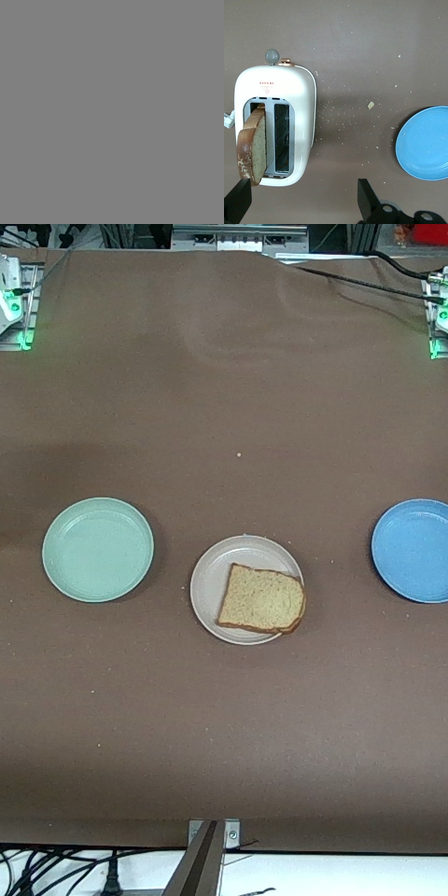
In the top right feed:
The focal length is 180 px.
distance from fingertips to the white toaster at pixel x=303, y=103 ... 0.159m.
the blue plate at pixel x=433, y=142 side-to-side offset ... Right 0.311m.
